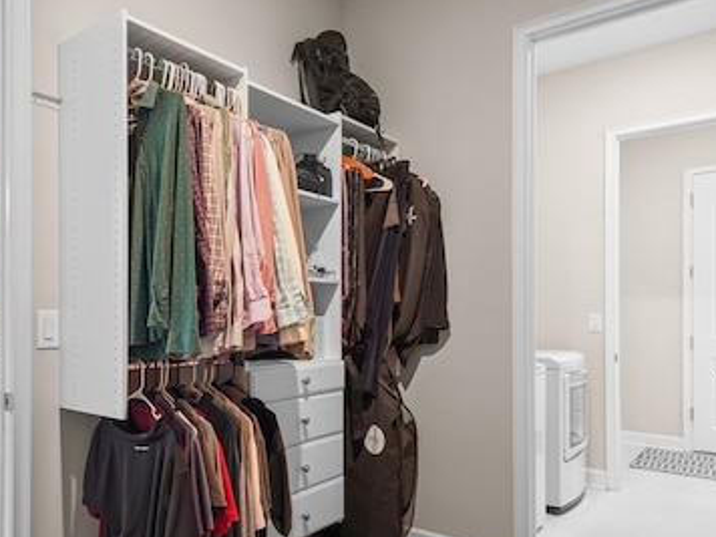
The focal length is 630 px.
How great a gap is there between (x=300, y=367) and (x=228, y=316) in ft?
2.19

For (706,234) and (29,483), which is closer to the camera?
(29,483)

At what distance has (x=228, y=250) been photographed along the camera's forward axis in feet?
6.13

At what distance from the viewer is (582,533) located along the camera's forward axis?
11.2 feet

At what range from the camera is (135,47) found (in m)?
1.92

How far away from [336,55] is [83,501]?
2.27 metres

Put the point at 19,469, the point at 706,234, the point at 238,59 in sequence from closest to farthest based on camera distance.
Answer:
1. the point at 19,469
2. the point at 238,59
3. the point at 706,234

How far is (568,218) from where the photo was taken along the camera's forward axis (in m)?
4.63

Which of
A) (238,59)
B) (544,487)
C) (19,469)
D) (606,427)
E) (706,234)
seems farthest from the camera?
(706,234)

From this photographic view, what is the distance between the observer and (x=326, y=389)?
8.43ft

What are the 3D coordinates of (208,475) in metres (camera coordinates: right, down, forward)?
(-0.43, 0.60, 1.71)

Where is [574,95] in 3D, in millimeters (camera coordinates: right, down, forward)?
(1423, -1157, 4635)

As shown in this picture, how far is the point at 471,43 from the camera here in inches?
119

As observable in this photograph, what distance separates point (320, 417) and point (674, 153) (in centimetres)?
424

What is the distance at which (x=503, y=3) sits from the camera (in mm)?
2944

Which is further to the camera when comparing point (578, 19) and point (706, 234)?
point (706, 234)

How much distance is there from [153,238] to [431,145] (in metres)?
1.72

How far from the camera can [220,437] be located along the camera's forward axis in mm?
1850

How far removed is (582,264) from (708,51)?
4.72 ft

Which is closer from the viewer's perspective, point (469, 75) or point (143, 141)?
point (143, 141)

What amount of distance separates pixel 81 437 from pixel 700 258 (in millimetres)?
5005

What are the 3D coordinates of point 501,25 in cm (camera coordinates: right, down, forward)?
(60, -105, 294)

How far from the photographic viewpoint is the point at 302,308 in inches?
84.3
